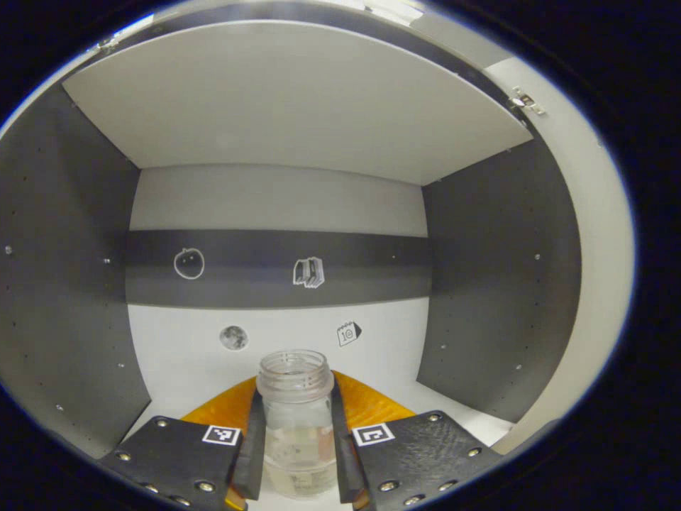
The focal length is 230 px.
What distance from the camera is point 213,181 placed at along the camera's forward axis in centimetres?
28.7

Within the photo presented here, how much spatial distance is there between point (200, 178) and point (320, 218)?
7.99 inches

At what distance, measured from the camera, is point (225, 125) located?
202mm

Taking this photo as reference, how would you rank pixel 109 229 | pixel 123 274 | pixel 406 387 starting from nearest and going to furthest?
pixel 109 229 < pixel 123 274 < pixel 406 387

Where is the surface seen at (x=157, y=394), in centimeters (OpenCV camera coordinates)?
(-29.7, 28.1, 22.1)

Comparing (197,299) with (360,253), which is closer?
(197,299)

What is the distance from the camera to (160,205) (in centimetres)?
25.3

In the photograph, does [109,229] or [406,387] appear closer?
[109,229]

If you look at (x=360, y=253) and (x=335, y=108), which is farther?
(x=360, y=253)

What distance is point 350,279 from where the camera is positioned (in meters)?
0.36

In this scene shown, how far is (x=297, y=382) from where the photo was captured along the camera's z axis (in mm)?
105

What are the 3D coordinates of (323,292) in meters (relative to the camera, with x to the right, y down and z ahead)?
(-0.025, 0.065, 0.344)

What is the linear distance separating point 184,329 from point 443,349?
0.45 meters

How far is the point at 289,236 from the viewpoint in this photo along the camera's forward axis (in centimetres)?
32.8

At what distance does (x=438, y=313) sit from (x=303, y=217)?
320 millimetres

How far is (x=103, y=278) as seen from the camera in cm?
16.7

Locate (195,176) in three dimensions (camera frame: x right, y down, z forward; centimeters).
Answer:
(-21.5, -14.2, 27.6)

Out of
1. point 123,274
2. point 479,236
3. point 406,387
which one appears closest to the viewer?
point 123,274

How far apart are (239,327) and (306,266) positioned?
14.5 cm

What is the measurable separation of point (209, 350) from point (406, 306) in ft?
1.14

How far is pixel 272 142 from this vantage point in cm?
26.0

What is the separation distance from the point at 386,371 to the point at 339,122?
0.47 meters

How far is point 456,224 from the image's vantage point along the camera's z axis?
36.8 centimetres
